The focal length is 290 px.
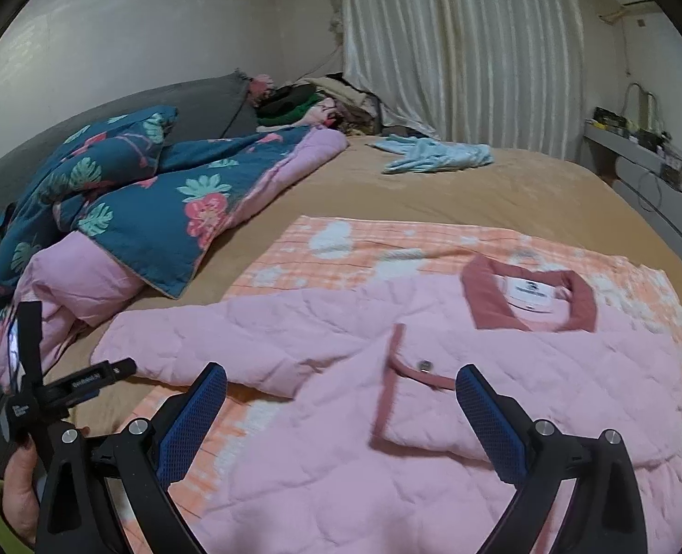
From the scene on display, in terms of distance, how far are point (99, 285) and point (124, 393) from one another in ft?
0.865

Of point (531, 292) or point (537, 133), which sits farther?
point (537, 133)

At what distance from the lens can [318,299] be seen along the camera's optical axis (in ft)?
1.331

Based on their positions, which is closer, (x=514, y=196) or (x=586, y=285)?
(x=586, y=285)

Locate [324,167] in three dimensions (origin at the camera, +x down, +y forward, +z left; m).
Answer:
(-0.451, 1.105, 0.066)

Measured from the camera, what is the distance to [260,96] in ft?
5.457

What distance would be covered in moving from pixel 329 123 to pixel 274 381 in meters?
1.829

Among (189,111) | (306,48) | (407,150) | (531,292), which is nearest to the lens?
(531,292)

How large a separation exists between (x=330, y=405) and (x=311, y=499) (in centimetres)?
10.1

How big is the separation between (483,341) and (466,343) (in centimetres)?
2.2

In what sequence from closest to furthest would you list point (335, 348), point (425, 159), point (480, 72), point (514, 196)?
point (335, 348) < point (514, 196) < point (425, 159) < point (480, 72)

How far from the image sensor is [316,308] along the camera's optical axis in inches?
15.37

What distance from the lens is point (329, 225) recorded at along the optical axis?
649 mm

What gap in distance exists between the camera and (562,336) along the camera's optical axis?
262mm

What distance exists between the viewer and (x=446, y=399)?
0.234 meters

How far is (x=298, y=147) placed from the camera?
1.083m

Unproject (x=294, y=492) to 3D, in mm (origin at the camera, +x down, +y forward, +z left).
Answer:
(187, 193, 41)

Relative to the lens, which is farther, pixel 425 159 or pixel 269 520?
pixel 425 159

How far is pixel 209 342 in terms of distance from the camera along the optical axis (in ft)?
1.148

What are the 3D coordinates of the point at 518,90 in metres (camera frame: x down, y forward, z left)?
(-1.630, 1.689, -1.518)

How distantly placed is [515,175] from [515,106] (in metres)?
1.672

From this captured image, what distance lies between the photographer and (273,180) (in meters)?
0.806

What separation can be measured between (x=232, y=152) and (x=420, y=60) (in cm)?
197.4
